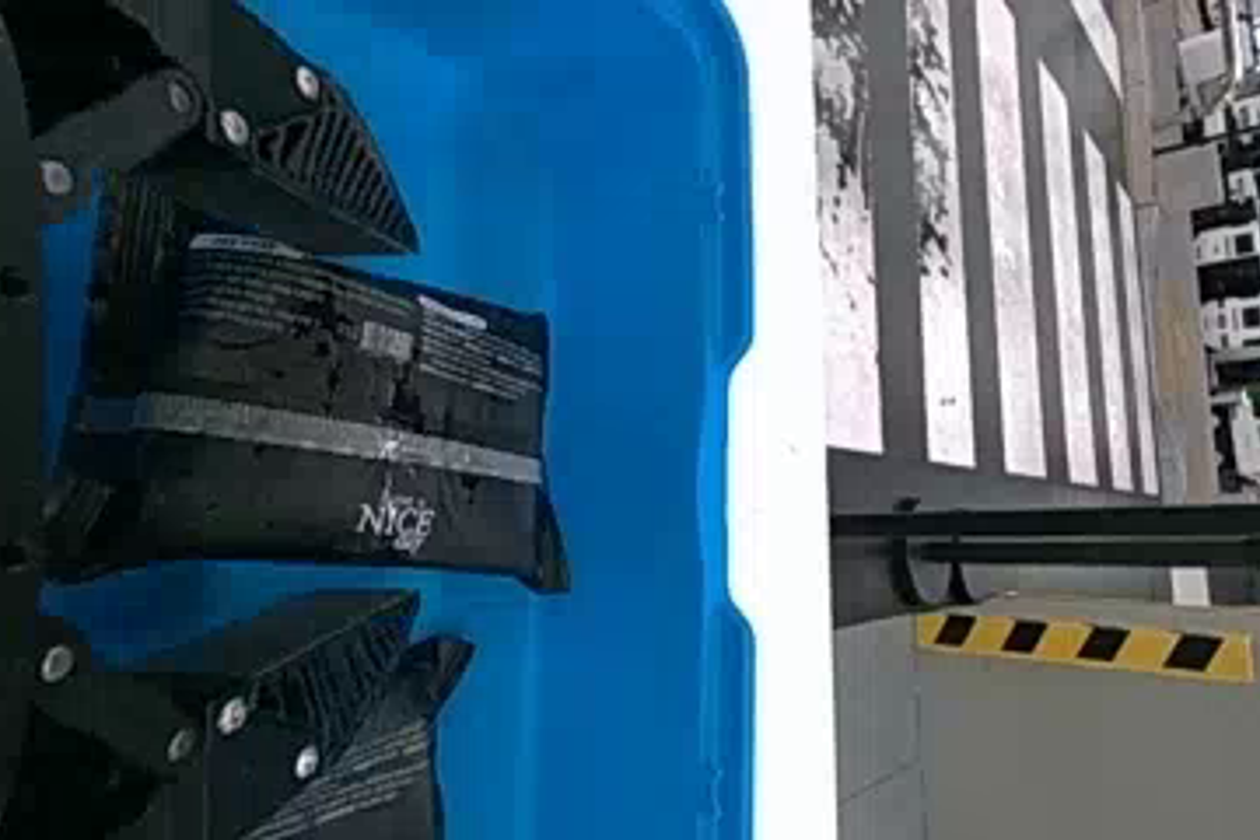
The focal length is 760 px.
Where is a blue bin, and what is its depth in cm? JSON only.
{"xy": [554, 110], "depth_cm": 26.4}
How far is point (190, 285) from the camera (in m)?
0.154
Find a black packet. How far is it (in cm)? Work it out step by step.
Location: (313, 407)
Opposite edges: (81, 379), (543, 389)
Span in the image = sqrt((543 - 81)^2 + (389 - 379)^2) = 462 px
Actual span ≈ 10.6 cm
Distance from the camera = focal length * actual span / span in the image = 760 * 10.6 / 462 = 17.4 cm
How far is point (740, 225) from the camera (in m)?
0.249
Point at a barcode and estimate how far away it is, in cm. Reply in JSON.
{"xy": [383, 341], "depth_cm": 18.4}
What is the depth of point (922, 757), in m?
2.143
